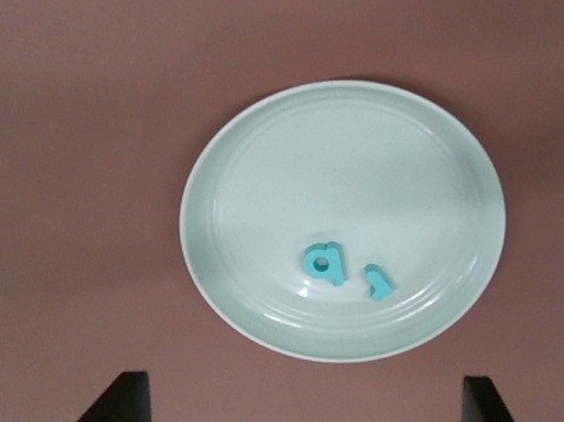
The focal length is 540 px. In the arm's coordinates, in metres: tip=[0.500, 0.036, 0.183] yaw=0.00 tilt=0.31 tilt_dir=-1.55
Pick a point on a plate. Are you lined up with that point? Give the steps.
Plate: pixel (353, 170)
Where the gripper would land: (322, 165)
Error right in the picture ≈ 0.019 m
Error up in the picture ≈ -0.004 m
Picture right, in the arm's axes = (cos(yaw), sin(yaw)) = (cos(0.00), sin(0.00)) = (1.000, 0.000)
Picture up, in the arm's axes = (-sin(yaw), cos(yaw)) = (0.000, 1.000)
Move = error right × picture right + error up × picture up = 0.019 × (1.000, 0.000) + (-0.004) × (0.000, 1.000) = (0.019, -0.004) m
Goal = tip + move = (0.500, 0.036) + (0.019, -0.004) = (0.519, 0.032) m
Distance to move = √(0.019² + (-0.004)²) = 0.019 m
Lined up (within 0.02 m)? 0.019 < 0.02, so yes
